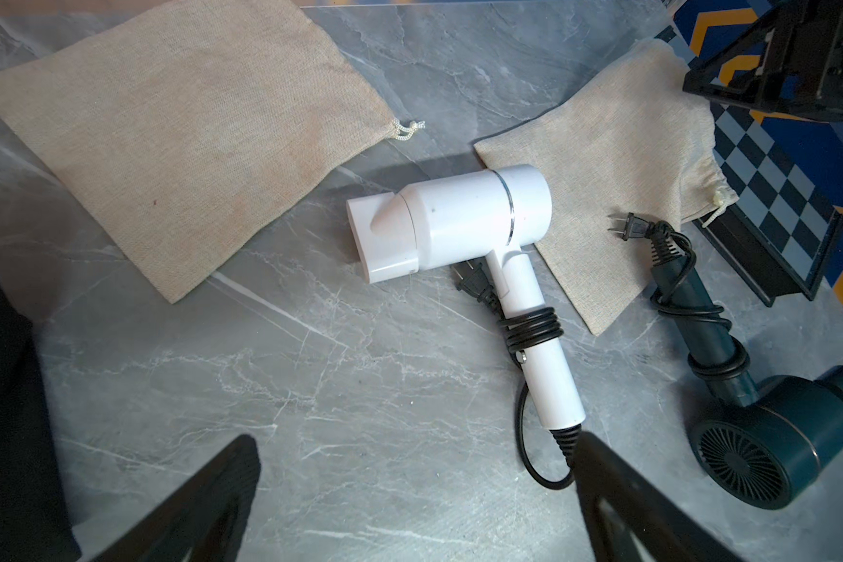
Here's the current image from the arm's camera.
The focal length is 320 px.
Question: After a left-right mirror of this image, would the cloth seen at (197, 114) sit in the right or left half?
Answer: Right.

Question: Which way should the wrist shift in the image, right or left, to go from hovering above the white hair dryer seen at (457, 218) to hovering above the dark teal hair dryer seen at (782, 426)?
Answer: Right.

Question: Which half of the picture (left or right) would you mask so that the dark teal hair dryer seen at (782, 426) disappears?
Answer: Right.

